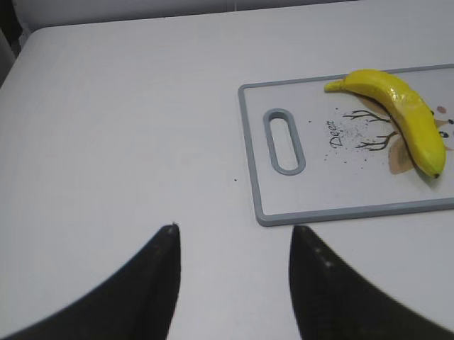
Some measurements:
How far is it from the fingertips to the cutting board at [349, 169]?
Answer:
31 cm.
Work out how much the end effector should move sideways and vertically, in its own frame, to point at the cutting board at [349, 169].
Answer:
13 cm to the right / 8 cm down.
